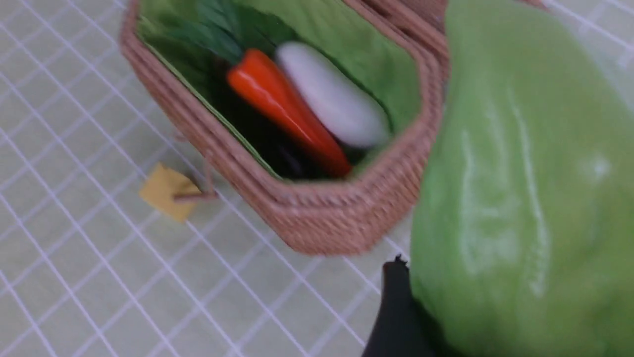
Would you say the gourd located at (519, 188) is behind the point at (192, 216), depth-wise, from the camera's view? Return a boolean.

false

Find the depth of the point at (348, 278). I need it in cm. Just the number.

40.0

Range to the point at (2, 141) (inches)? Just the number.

19.7

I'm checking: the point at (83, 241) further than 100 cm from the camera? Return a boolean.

false

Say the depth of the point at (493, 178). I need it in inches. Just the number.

3.0

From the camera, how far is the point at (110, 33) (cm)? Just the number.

54.6

